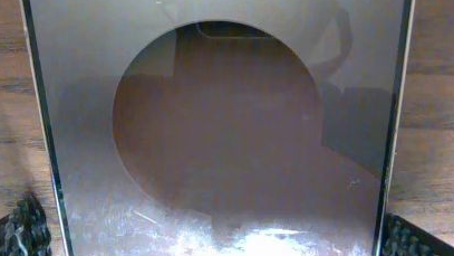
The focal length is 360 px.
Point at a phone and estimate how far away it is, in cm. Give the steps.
Pixel: (216, 15)
Opposite edges: (39, 106), (399, 106)
Size in the image = 399 - 39 = 360 px
Real size ~ 8.1 cm
Depth = focal length * real size / size in the image = 360 * 8.1 / 360 = 8.1 cm
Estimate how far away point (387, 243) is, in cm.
8.9
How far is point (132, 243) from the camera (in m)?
0.090
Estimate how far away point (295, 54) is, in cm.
7.7
